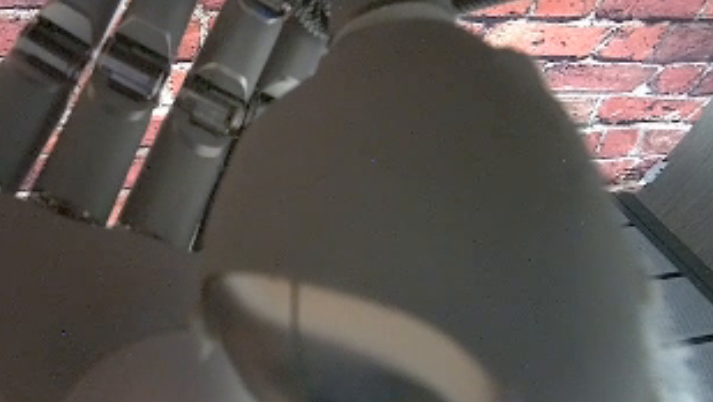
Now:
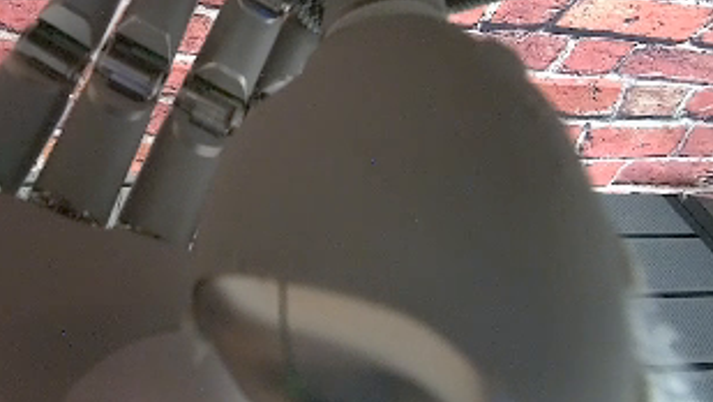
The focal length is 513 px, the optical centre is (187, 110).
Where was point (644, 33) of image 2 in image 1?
[551, 53]
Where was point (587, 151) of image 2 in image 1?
hidden
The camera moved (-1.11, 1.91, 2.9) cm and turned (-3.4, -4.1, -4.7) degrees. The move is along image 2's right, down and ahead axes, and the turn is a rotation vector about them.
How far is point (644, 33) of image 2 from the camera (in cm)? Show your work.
Match in image 1: (551, 53)
Lens distortion: small
Without the rotation = (551, 53) rotated by (3.4, 4.1, 4.7) degrees = (617, 51)
Parallax in x = 617 - 644 = -27 px
Pixels from centre = 617 - 187 = 430 px
Depth = (focal length · move right - pixels from centre · move ahead) / parallax = (513 · (-1.11) - 430 · 2.9) / (-27) = (-569.43 - 1247) / (-27) = -1816.43 / (-27) = 67.3 cm
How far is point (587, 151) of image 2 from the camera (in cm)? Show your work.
Match in image 1: hidden, so can't triangulate
Depth ≈ 83.0 cm
